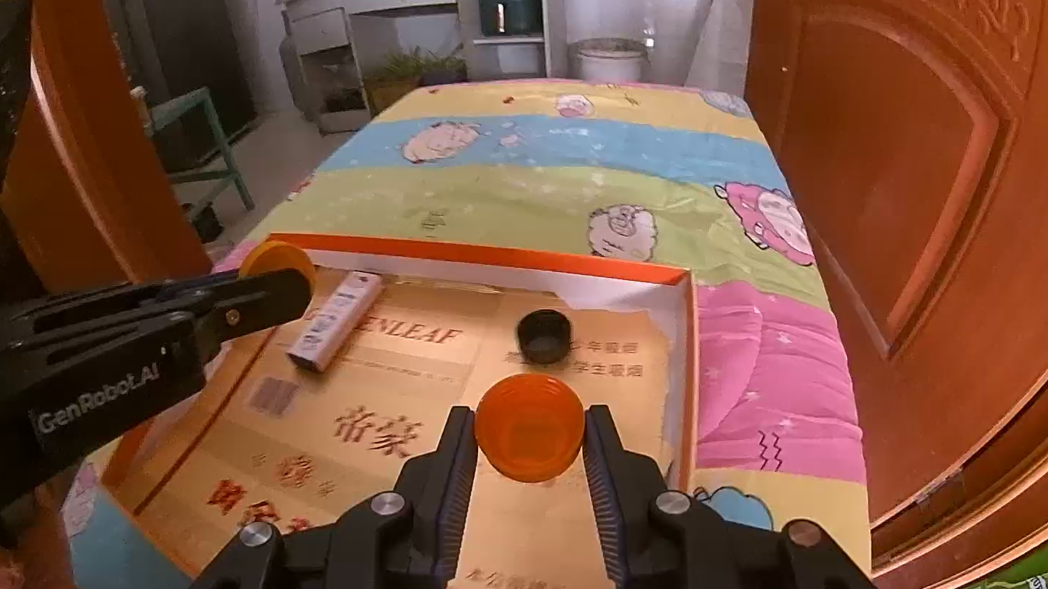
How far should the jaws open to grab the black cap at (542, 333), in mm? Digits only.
29

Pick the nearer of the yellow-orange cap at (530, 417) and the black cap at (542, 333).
yellow-orange cap

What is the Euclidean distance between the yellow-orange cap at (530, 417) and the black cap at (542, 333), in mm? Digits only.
120

